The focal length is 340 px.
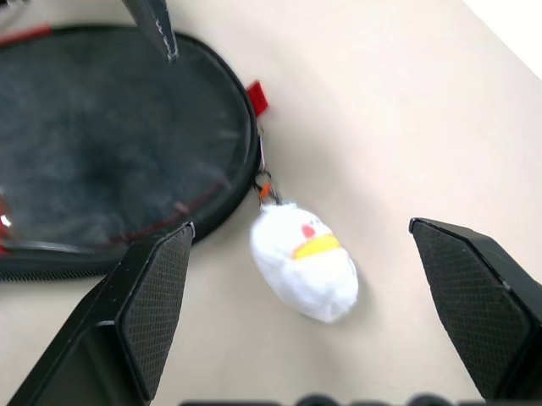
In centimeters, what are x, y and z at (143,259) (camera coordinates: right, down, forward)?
(-2.7, 1.2, 7.3)

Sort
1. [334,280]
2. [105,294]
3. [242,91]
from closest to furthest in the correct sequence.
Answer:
[105,294], [334,280], [242,91]

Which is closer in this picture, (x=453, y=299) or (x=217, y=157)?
(x=453, y=299)

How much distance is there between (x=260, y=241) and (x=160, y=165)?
0.078m

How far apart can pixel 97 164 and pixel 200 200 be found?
64 mm

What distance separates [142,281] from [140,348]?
1.3 centimetres

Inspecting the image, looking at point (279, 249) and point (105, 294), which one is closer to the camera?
point (105, 294)

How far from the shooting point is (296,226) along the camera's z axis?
0.591 feet

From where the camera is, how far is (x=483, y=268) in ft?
0.228

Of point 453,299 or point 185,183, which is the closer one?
point 453,299

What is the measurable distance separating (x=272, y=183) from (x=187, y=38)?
12.6 centimetres

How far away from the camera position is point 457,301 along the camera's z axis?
3.09 inches

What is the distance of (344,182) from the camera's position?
0.771 feet

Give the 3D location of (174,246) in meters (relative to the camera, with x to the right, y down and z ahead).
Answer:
(-0.024, 0.011, 0.088)

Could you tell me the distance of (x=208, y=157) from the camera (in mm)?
208

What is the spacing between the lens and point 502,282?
6.6 cm

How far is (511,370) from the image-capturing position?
62 mm

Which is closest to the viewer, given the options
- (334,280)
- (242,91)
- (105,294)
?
(105,294)

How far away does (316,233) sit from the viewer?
18.0 centimetres

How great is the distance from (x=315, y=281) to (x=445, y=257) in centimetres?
8.9

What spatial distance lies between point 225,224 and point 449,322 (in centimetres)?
13.7

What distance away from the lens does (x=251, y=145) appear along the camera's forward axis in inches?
8.54

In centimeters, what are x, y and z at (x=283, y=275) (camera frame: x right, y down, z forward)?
(0.8, 3.7, 16.9)
